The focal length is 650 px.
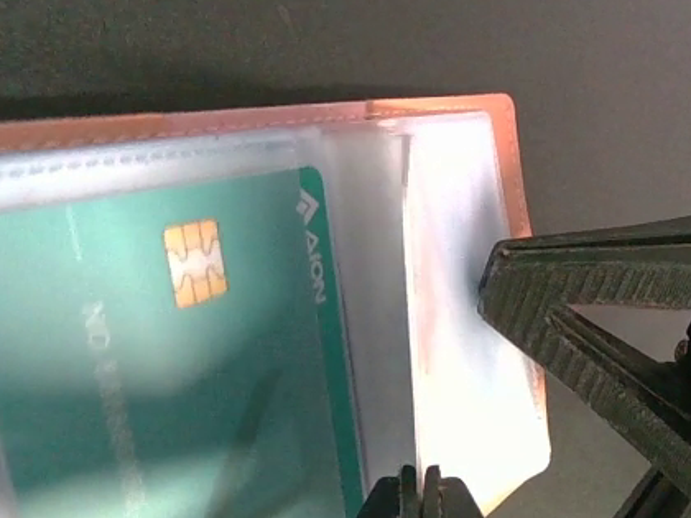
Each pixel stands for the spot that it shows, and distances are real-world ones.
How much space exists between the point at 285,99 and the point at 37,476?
0.235 ft

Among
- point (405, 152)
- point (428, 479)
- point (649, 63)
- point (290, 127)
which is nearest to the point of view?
point (428, 479)

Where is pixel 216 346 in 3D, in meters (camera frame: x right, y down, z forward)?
(-0.019, 0.013, 0.097)

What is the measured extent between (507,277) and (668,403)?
0.156 feet

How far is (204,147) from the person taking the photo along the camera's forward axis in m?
0.096

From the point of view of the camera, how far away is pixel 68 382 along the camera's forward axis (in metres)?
0.083

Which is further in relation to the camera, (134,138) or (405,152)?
(405,152)

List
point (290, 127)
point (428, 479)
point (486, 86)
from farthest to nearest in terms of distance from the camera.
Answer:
1. point (486, 86)
2. point (290, 127)
3. point (428, 479)

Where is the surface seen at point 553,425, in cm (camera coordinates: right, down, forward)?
(6.4, 5.1, 19.0)

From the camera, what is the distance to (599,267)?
5.11 inches

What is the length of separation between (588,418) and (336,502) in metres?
0.125

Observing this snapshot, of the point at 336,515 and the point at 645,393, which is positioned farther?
the point at 645,393

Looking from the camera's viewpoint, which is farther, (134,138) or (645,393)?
(645,393)

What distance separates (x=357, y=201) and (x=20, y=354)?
0.060 meters

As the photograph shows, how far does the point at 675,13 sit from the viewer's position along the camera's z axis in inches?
10.22

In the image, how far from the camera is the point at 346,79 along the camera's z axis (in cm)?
12.9

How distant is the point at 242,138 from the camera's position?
3.97 inches

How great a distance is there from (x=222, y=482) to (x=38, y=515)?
0.026m

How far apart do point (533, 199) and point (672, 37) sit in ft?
0.445

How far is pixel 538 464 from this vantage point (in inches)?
6.81

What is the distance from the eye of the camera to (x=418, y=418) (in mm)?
131

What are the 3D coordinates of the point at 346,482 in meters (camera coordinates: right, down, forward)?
(0.000, 0.040, 0.115)

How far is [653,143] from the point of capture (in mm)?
245
